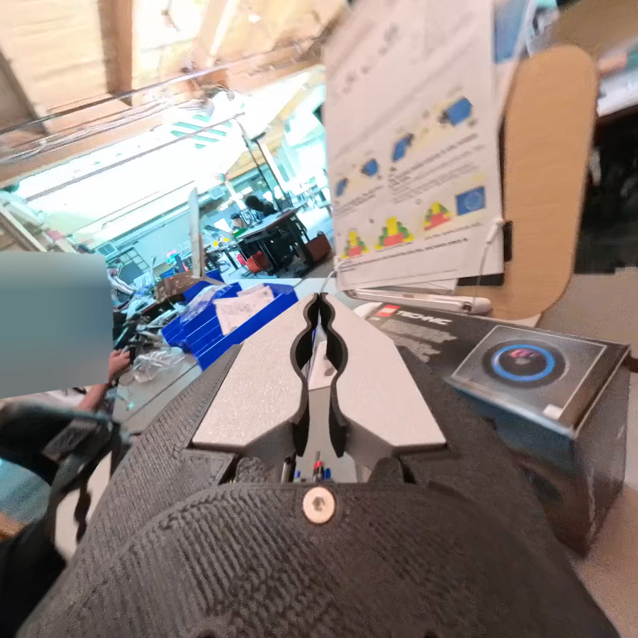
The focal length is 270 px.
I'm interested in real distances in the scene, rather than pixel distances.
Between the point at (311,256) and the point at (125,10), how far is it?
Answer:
Best guess: 325.7 cm.
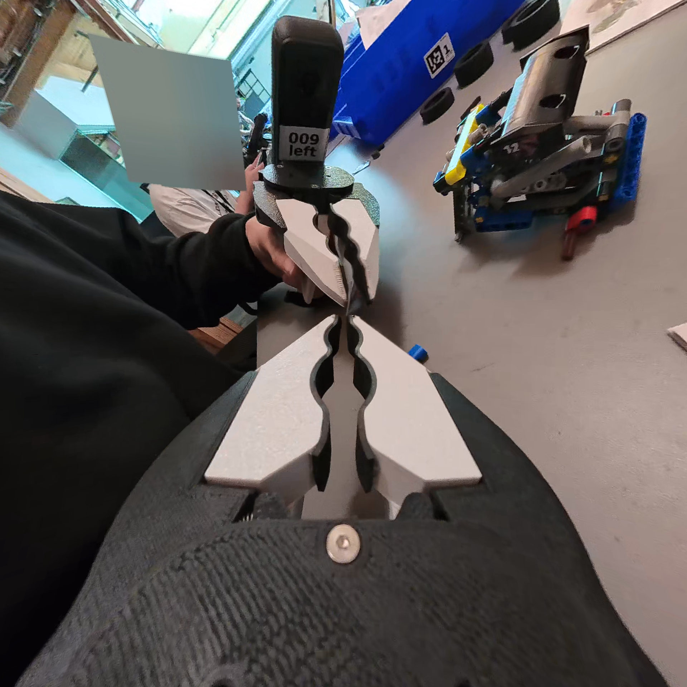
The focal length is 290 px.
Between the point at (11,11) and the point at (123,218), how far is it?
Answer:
Best guess: 540.9 cm.
